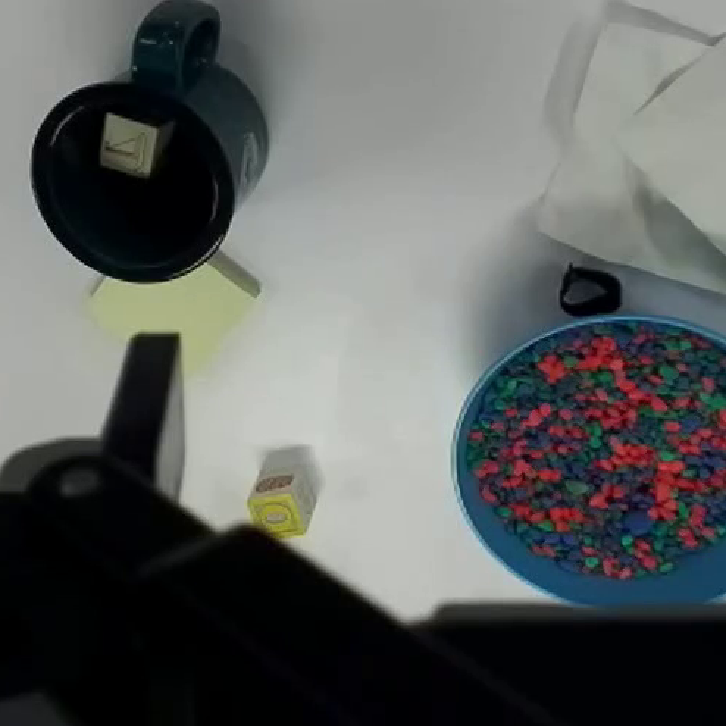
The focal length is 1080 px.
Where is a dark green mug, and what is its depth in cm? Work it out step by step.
Pixel: (153, 137)
Opposite edges: (97, 84), (231, 218)
Apparent span = √((231 − 97)² + (218 − 84)²) = 190 px
Real span ≈ 8.7 cm
Depth = focal length × real span / apparent span = 1080 × 8.7 / 190 = 49.5 cm
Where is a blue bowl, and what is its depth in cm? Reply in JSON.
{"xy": [714, 570], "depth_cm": 57.1}
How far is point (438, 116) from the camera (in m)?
0.571
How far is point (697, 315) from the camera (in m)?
0.579
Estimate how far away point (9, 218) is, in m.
0.661
